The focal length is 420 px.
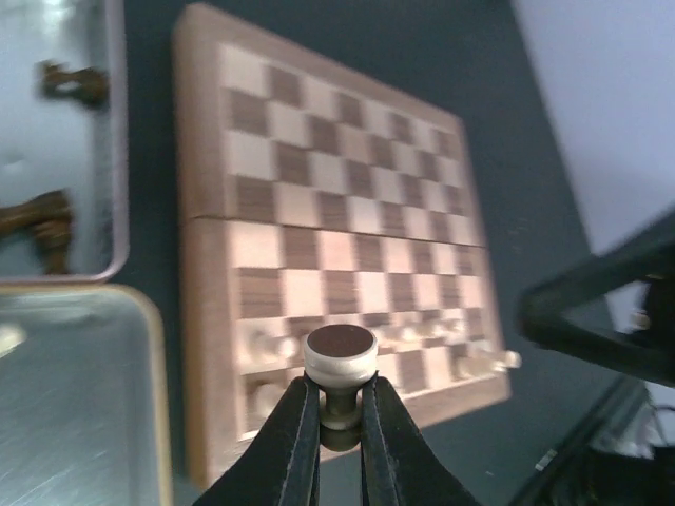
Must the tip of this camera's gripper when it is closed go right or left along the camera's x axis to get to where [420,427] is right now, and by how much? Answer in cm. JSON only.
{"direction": "right", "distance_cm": 5.8}

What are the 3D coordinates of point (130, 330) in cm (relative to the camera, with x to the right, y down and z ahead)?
(-10.7, 3.8, 21.0)

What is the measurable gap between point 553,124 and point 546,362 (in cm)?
41.9

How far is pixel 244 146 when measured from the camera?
0.257 m

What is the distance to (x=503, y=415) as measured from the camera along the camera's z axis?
0.407m

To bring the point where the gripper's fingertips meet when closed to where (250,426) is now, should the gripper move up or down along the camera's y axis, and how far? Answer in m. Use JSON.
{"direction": "down", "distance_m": 0.058}

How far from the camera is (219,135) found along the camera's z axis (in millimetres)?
247

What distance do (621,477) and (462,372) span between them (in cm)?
26.8

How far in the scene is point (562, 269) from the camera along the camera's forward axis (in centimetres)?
58.2

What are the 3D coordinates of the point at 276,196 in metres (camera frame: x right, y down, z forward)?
(-0.040, -0.038, 0.263)

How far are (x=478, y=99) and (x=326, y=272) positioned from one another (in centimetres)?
38.7

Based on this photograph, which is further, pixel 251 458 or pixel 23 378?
pixel 23 378

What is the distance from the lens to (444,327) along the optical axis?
34.1 centimetres

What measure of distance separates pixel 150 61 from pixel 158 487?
0.238 m

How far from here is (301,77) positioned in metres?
0.303

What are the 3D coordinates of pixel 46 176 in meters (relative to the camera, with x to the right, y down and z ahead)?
(-0.146, -0.040, 0.205)

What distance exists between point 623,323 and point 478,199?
0.407 meters

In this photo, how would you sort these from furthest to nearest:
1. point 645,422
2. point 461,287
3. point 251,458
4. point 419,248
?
1. point 645,422
2. point 461,287
3. point 419,248
4. point 251,458

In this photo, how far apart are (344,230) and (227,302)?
103 millimetres

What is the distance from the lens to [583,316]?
0.599m

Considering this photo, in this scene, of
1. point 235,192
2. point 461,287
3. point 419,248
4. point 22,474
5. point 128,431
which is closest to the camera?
point 22,474

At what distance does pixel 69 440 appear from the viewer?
186 mm

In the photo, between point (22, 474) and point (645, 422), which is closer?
point (22, 474)

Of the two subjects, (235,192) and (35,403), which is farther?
(235,192)

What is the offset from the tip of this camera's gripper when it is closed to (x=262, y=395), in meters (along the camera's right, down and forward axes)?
(-0.042, 0.042, 0.124)

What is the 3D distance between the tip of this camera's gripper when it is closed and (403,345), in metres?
0.218

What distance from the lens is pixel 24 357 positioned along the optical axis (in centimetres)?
18.3
